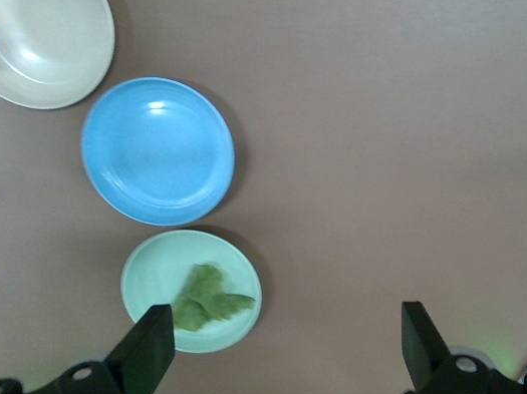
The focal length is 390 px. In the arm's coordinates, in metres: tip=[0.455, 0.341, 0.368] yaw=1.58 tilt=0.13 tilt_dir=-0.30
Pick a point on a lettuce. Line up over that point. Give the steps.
Lettuce: pixel (204, 299)
Spot straight below the gripper: (314, 146)
Offset right in the image ≈ -0.159 m
Offset up in the image ≈ -0.217 m
Image right, in the arm's axes = (cos(yaw), sin(yaw)) = (cos(1.58), sin(1.58)) = (-0.009, 1.000)
Image up, in the arm's axes = (-sin(yaw), cos(yaw)) = (-1.000, -0.009)
Move = offset right × image right + offset up × image up = -0.159 × (-0.009, 1.000) + (-0.217) × (-1.000, -0.009) = (0.218, -0.157) m
Target = tip + move = (0.455, 0.341) + (0.218, -0.157) = (0.673, 0.184) m
Length of the move = √(0.218² + (-0.157)²) = 0.269 m
Lined up before the move (within 0.02 m)? 0.269 ≥ 0.02, so no
